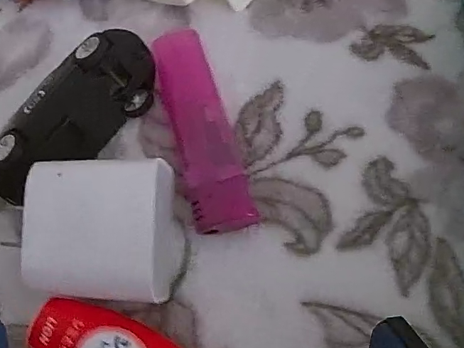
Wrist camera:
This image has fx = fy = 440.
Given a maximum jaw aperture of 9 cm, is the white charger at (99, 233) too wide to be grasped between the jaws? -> No.
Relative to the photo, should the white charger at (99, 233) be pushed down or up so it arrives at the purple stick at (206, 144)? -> Up.
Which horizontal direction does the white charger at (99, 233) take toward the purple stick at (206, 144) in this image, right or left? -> Right.
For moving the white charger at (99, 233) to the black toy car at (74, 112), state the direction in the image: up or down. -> Up.
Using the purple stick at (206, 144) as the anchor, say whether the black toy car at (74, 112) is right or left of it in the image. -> Left.
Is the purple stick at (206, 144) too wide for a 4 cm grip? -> No.
